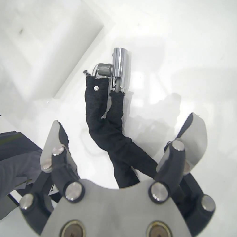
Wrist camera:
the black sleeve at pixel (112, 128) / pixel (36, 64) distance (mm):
137
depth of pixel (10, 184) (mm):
653
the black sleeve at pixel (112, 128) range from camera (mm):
162
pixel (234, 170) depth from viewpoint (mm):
137
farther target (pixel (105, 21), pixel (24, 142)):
pixel (24, 142)
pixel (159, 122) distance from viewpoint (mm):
157
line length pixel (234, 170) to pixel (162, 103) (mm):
127
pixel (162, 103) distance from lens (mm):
150
